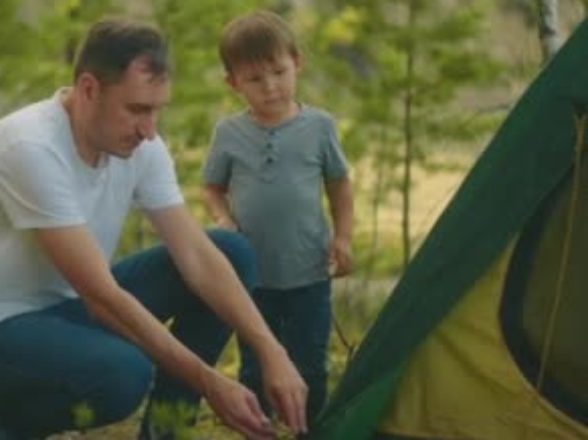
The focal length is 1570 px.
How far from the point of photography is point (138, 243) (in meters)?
8.98

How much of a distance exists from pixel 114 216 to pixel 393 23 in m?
3.69

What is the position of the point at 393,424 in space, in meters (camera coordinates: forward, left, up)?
(3.87, -0.24, -0.50)

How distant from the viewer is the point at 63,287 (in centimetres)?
382

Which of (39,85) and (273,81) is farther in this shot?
(39,85)

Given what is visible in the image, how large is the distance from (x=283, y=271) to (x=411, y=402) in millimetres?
595

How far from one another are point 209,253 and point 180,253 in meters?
0.09

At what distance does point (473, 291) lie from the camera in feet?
12.7

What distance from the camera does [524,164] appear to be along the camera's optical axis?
12.0 ft

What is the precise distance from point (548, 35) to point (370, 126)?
2.54 metres

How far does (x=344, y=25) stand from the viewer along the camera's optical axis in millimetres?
7729

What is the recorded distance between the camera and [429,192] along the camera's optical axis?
1421cm

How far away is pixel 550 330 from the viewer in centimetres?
384

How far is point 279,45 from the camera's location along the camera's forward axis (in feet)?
13.6

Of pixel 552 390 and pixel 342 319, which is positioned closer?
pixel 552 390

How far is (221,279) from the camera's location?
12.3 ft

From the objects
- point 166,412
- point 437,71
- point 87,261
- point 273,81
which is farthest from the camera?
point 437,71

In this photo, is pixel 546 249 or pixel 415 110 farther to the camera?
pixel 415 110

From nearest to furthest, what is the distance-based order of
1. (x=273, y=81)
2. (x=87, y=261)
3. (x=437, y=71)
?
(x=87, y=261) < (x=273, y=81) < (x=437, y=71)

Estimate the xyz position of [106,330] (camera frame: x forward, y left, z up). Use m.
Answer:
(3.71, 0.45, -0.26)

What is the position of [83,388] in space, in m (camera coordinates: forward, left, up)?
(3.59, 0.48, -0.39)

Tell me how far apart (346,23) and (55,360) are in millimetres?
4287

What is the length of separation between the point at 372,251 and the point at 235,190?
11.5 ft
